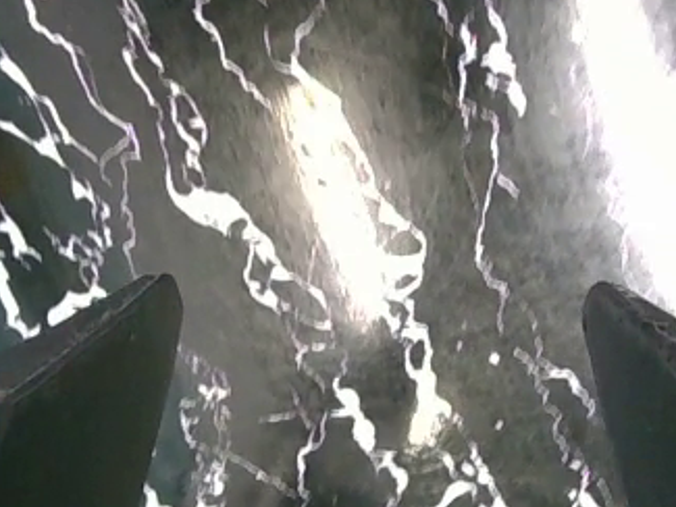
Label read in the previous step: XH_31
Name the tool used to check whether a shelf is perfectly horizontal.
A spirit level
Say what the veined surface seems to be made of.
Polished marble, or something made to look like it
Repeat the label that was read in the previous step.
XH_31
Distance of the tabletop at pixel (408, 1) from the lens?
Estimated at 29.2 cm.
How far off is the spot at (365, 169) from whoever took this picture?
Looks like 31.4 cm.
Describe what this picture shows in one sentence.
Two dark gripper fingers reach in from the lower left and right over a shiny, dark surface with white veins and bright reflections of light.
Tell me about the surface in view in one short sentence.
It is a glossy, dark surface with jagged white veins, and nothing is resting on it.
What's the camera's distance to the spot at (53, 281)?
Approximately 35.1 cm.
